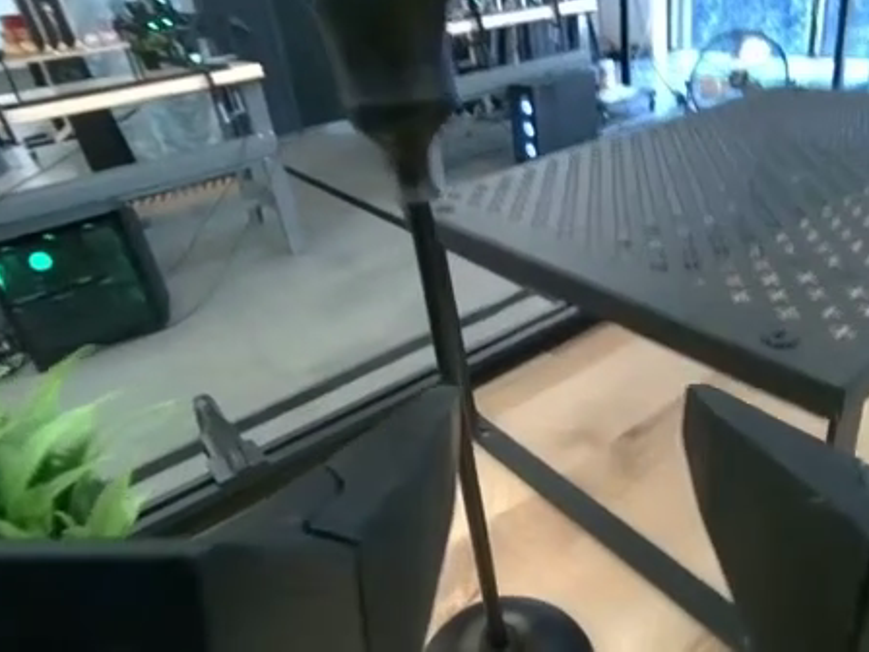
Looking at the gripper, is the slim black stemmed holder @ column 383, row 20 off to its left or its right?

left

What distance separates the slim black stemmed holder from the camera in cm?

15.7

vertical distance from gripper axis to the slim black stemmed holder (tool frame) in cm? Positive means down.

-7.0

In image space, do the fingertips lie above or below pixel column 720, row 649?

above

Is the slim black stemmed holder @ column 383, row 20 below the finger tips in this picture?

no

